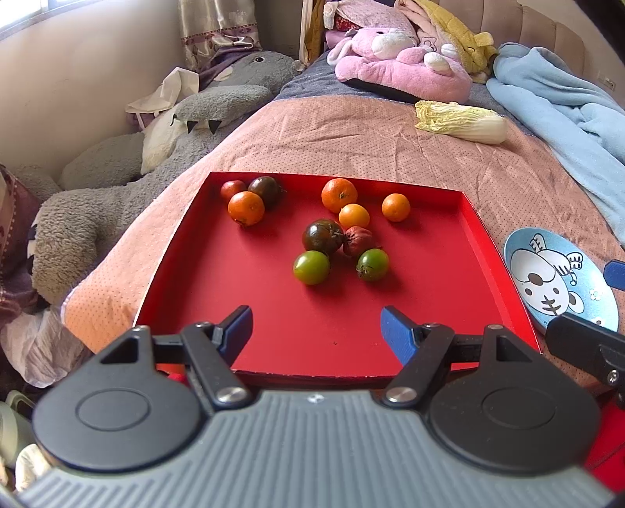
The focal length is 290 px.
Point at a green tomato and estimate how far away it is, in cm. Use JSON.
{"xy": [311, 267], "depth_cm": 24.8}
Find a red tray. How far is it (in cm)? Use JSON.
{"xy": [313, 334], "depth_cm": 23.0}
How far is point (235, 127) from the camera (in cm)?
85.3
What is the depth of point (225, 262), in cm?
27.7
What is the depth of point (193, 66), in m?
1.245
